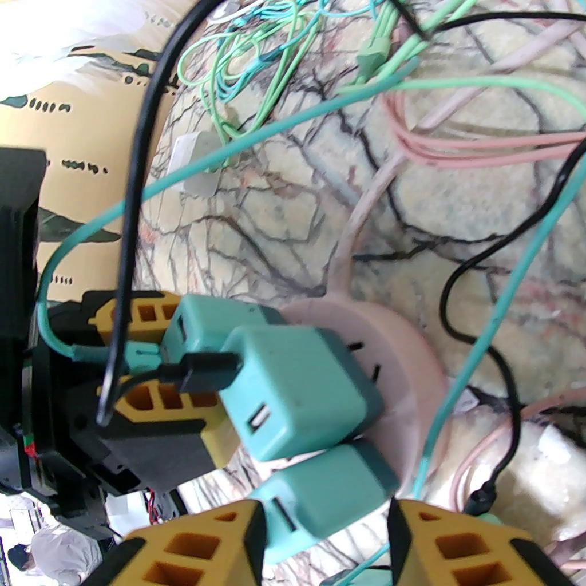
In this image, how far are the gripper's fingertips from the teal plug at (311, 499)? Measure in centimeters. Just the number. 1.2
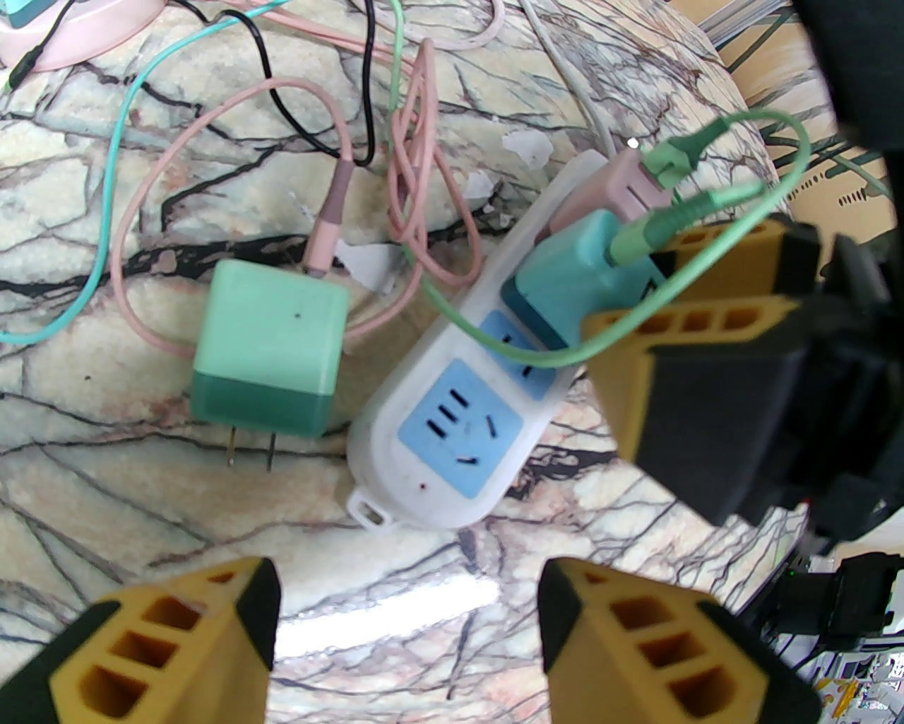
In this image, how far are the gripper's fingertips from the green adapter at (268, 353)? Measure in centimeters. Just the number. 6.5
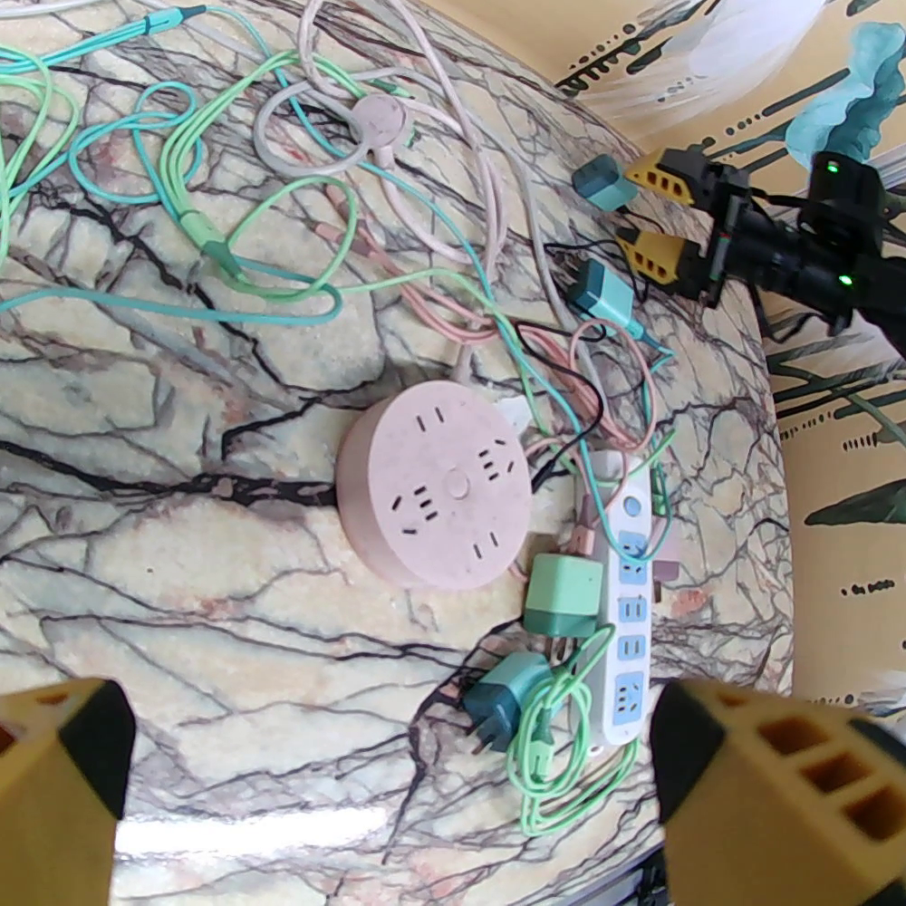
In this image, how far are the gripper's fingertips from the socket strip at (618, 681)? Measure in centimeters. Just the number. 28.8
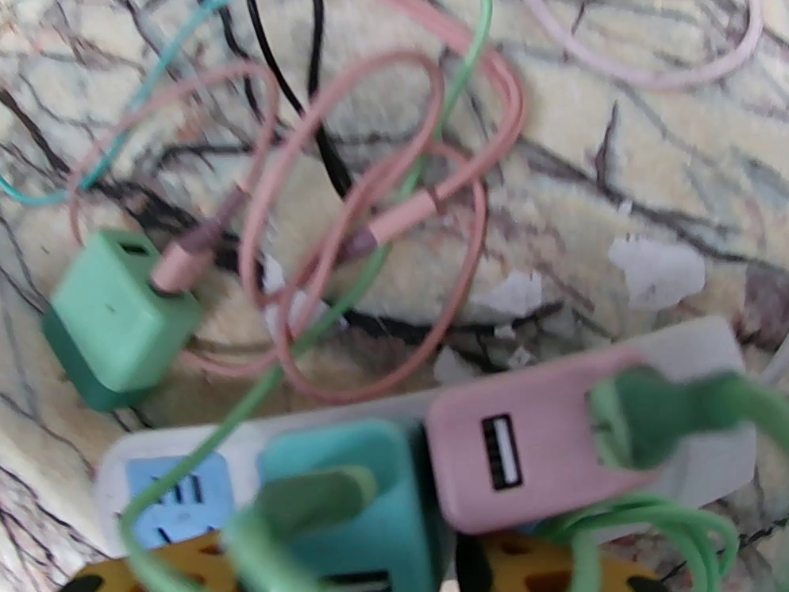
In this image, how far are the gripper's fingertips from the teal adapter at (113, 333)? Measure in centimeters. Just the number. 9.3
